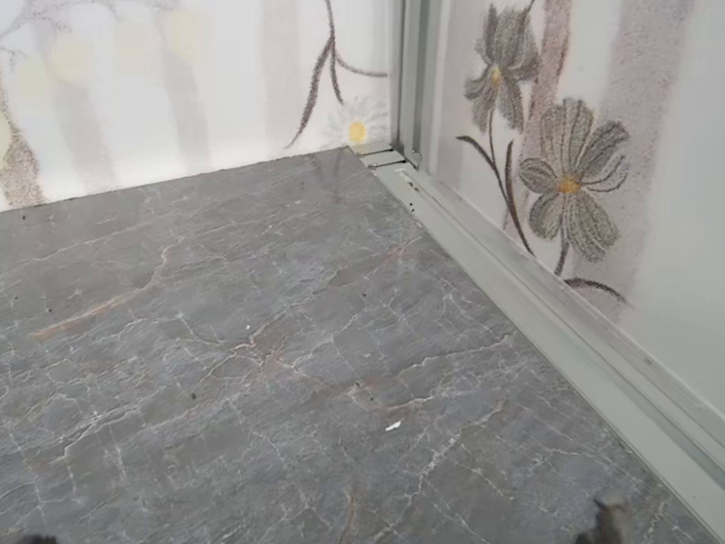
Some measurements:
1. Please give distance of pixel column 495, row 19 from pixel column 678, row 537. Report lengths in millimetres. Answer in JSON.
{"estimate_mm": 348}
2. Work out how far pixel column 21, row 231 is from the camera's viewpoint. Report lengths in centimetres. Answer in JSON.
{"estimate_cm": 38.7}
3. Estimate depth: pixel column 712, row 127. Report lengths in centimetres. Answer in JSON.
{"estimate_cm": 28.5}
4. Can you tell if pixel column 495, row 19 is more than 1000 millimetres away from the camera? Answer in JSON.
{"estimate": false}
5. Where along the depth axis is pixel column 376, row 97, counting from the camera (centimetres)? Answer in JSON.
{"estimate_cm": 54.7}
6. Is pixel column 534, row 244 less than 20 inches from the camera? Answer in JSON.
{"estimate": true}
